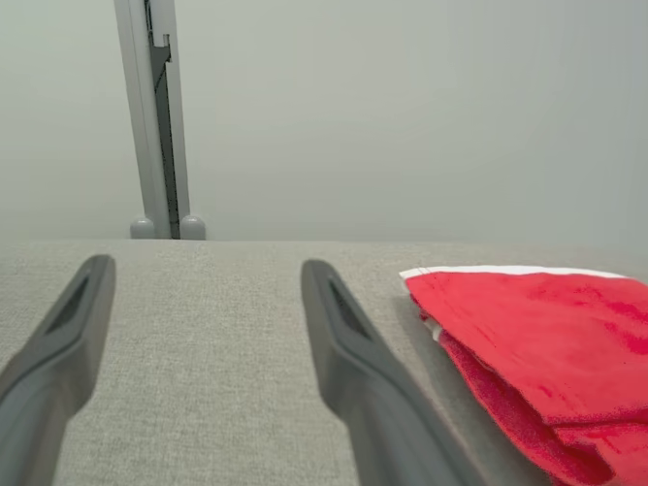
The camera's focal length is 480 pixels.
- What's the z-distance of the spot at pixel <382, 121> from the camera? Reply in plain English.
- The camera is separated from the spot at pixel <382, 121> by 65.4 centimetres.
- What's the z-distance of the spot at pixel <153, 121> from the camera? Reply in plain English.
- The camera is separated from the spot at pixel <153, 121> by 62.4 centimetres.
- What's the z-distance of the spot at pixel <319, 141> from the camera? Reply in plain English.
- The camera is separated from the spot at pixel <319, 141> by 65.9 centimetres.
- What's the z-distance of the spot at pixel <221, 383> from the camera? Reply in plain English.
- The camera is separated from the spot at pixel <221, 383> by 25.1 centimetres.
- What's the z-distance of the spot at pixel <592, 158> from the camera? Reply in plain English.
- The camera is separated from the spot at pixel <592, 158> by 70.2 centimetres.
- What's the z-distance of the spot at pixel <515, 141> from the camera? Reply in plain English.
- The camera is separated from the spot at pixel <515, 141> by 68.2 centimetres.
